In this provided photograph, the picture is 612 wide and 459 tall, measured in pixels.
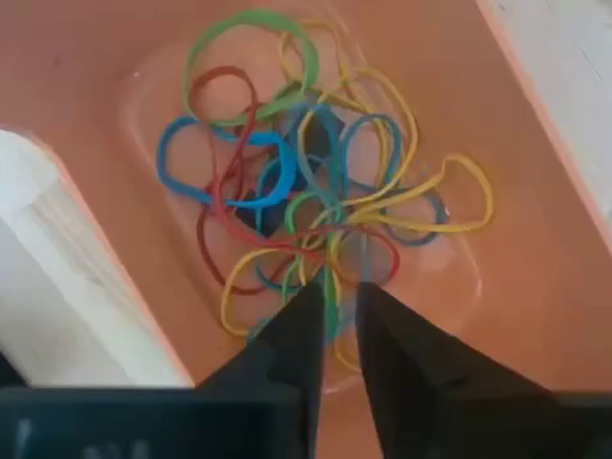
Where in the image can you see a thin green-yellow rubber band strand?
(333,283)

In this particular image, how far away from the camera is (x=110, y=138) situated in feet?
0.586

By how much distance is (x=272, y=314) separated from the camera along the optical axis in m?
0.194

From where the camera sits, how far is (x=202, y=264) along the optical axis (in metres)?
0.190

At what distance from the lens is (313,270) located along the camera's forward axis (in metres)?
0.187

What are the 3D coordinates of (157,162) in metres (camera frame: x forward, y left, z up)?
(0.186, 0.067, 0.030)

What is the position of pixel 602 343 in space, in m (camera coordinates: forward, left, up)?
(0.126, -0.089, -0.034)

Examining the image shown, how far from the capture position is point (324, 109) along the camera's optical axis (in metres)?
0.178

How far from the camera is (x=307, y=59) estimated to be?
0.590 ft

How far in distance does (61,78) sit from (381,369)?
0.153 m

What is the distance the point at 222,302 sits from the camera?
18.8 cm

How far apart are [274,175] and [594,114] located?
0.147 m

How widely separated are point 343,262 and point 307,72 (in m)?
0.085

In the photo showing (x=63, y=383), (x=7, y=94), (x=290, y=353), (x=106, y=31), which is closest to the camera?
(x=290, y=353)

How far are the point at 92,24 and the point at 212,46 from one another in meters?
0.049

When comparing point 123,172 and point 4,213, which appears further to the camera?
point 4,213

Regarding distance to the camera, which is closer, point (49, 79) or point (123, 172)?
point (49, 79)

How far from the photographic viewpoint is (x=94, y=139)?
169 millimetres
